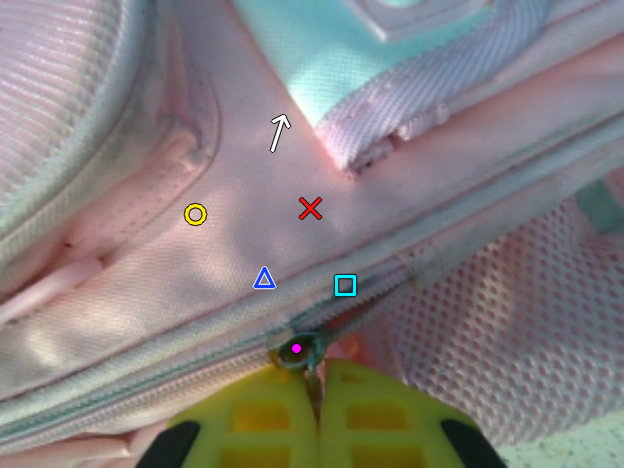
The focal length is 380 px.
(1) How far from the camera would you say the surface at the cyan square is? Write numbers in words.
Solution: Eighty-one millimetres.
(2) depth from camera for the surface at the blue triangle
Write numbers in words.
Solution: Eighty-one millimetres.
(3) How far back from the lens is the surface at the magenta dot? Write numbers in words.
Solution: Eighty-two millimetres.
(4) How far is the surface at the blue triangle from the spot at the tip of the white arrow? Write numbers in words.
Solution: Thirty-eight millimetres.
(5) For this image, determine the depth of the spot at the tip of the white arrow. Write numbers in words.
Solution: Ninety millimetres.
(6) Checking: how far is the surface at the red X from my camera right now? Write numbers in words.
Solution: Eighty-four millimetres.
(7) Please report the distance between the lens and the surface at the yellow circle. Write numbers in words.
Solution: Eighty-six millimetres.
